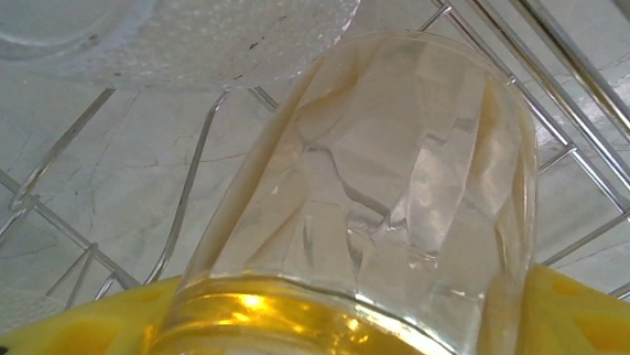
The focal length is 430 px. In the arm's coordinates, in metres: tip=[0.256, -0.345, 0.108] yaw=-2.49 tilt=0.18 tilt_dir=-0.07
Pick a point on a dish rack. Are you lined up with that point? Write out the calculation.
Dish rack: pixel (617, 187)
Where the gripper would land: (376, 148)
Error right in the image ≈ 0.095 m
Error up in the image ≈ -0.012 m
Image right, in the arm's axes = (cos(yaw), sin(yaw)) = (cos(-2.49), sin(-2.49)) = (-0.795, -0.606)
Image up, in the arm's axes = (-sin(yaw), cos(yaw)) = (0.606, -0.795)
Move = error right × image right + error up × image up = 0.095 × (-0.795, -0.606) + (-0.012) × (0.606, -0.795) = (-0.083, -0.048) m
Goal = tip + move = (0.256, -0.345) + (-0.083, -0.048) = (0.173, -0.393) m
Length of the move = √((-0.083)² + (-0.048)²) = 0.096 m
Lined up (within 0.02 m)? 0.096 ≥ 0.02, so no
